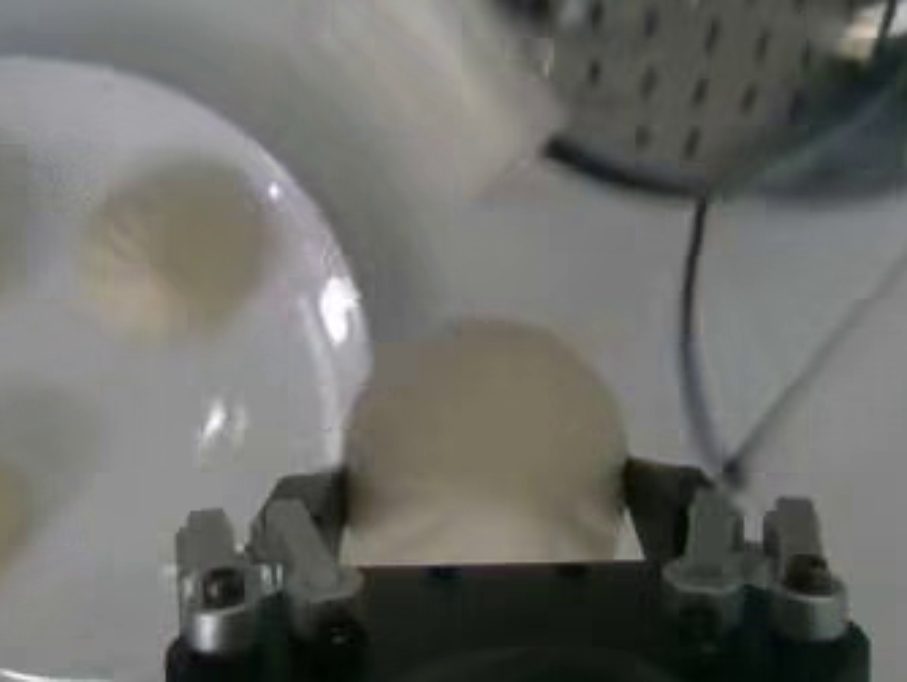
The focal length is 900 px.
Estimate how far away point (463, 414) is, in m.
0.230
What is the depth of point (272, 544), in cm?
17.0
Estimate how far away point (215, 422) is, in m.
0.453
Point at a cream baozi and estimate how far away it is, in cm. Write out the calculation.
Pixel: (487, 438)
Edge pixels: (351, 441), (625, 441)
Apparent size = 625 − 351 = 274 px
Real size ≈ 7.2 cm
Distance from the camera = focal length × real size / apparent size = 900 × 7.2 / 274 = 23.6 cm
